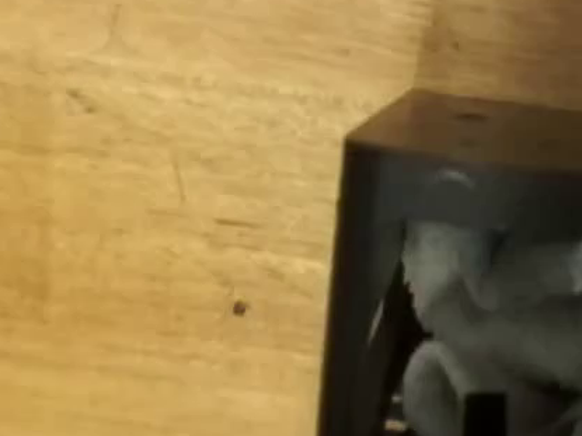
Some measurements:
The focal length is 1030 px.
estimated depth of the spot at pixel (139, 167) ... 11.5 inches
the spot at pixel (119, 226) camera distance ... 11.7 inches
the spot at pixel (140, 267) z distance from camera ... 11.7 inches
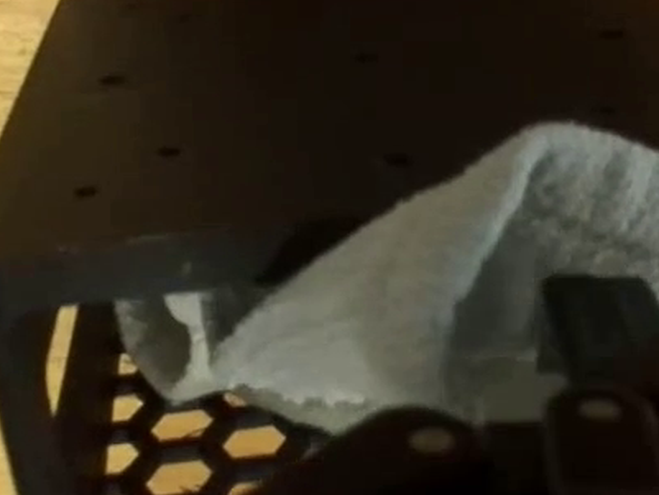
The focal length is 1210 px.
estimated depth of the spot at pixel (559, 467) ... 4.5 inches
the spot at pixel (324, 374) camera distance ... 6.6 inches
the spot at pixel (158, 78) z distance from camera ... 9.1 inches
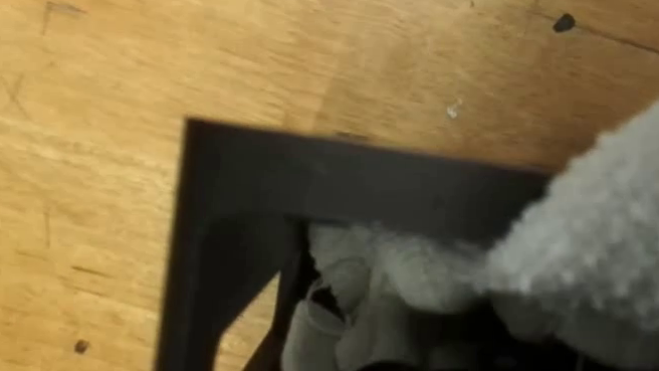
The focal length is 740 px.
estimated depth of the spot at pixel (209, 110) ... 9.1 inches
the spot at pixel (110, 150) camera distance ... 9.2 inches
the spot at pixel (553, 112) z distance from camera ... 8.7 inches
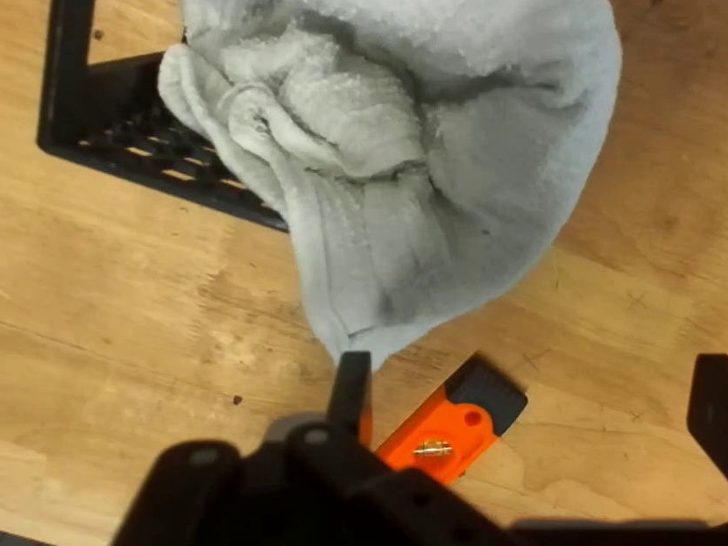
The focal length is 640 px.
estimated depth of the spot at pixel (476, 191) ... 7.1 inches
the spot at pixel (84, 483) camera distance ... 15.8 inches
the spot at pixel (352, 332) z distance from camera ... 7.3 inches
